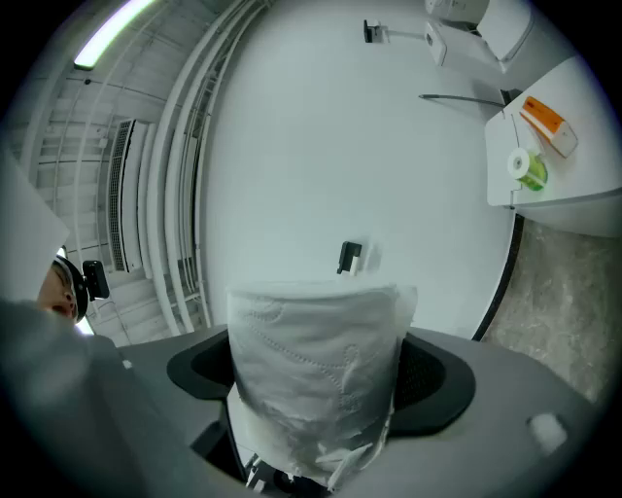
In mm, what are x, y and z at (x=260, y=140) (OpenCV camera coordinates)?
(-356, -761, 852)

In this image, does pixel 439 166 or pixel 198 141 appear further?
pixel 198 141

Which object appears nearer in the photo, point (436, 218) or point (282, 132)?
point (436, 218)

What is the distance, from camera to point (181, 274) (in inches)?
47.70

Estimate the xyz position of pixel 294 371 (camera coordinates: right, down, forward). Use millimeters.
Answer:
(-7, 50, 50)

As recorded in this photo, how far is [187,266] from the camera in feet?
4.096

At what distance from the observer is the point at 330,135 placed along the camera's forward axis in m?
0.697

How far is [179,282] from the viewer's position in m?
1.051

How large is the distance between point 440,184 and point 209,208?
169.5 cm

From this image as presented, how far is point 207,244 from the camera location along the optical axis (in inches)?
49.41

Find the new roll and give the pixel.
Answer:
(316, 380)

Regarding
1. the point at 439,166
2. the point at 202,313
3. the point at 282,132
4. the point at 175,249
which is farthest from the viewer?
the point at 202,313

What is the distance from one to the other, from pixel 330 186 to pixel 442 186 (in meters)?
0.595

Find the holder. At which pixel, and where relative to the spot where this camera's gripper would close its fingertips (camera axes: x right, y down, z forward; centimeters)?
(350, 258), offset (20.7, -1.0, 64.7)

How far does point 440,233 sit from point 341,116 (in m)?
0.838

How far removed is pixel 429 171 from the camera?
0.575m

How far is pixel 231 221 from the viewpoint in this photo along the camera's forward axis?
107.5 cm

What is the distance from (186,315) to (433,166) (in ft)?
7.515

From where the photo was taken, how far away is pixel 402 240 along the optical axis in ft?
2.312
